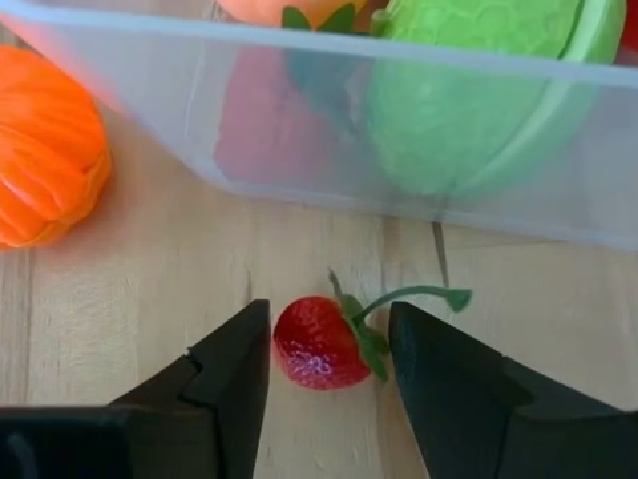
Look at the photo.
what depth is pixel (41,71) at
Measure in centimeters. The camera sees pixel (41,71) at a depth of 10.2 cm.
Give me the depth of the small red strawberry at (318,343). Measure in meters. The small red strawberry at (318,343) appears at a camera distance of 0.105 m.
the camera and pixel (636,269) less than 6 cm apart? No
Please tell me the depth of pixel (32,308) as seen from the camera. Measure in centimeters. Pixel (32,308) appears at a camera distance of 11.8 cm.
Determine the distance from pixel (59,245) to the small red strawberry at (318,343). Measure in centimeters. The segment joining pixel (59,245) and the small red strawberry at (318,343) has a length of 8.2 cm.
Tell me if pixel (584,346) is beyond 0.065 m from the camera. Yes
